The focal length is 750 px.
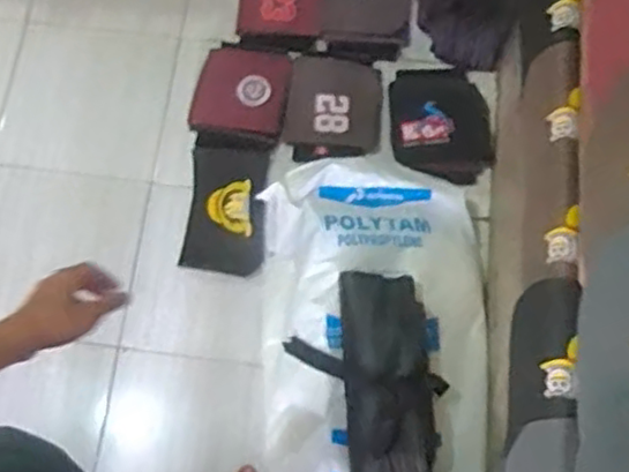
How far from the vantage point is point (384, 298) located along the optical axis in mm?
1470

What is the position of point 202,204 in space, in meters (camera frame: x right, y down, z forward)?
(-0.267, -0.074, 1.772)

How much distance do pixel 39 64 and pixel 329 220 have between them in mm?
937

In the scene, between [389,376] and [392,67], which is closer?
[389,376]

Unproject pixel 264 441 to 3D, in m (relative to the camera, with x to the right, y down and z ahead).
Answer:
(-0.105, 0.438, 1.564)

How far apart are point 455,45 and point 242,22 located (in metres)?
0.521

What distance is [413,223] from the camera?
162.0 centimetres

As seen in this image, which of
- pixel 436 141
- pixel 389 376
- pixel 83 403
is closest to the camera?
pixel 389 376

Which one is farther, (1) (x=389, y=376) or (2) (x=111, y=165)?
(2) (x=111, y=165)

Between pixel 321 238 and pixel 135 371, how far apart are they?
0.517 metres

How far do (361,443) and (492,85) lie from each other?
3.003 ft

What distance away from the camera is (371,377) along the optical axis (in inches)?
57.33

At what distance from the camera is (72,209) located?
70.22 inches

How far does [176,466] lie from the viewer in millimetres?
1582

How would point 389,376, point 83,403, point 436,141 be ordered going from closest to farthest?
point 389,376 < point 83,403 < point 436,141

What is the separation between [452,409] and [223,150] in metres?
0.799

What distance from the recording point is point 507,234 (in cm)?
166.4

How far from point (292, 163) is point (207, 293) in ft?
1.200

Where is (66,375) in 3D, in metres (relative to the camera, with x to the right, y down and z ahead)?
(-0.554, 0.312, 1.618)

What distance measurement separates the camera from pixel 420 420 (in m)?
1.381

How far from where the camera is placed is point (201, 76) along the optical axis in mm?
1860

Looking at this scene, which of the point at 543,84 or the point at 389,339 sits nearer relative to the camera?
the point at 389,339

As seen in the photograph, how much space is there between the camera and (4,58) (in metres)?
2.024
